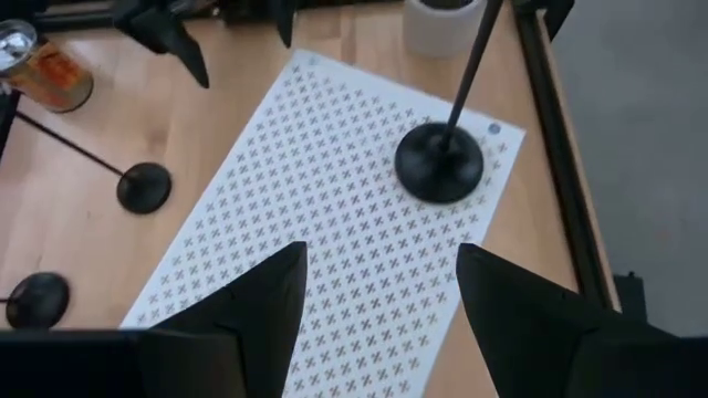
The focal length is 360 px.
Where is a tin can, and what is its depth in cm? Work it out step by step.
Position in the image: (40, 72)
Edge pixels: (20, 90), (56, 45)
Apparent size = sqrt((56 - 20)^2 + (90 - 45)^2) = 58 px
Physical size: about 7.3 cm
Depth = focal length * physical size / apparent size = 360 * 7.3 / 58 = 45.3 cm
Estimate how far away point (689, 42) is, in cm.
141.0
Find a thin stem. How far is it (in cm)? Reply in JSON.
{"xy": [100, 160], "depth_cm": 45.7}
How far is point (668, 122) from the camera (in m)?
1.318
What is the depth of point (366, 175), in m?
0.289
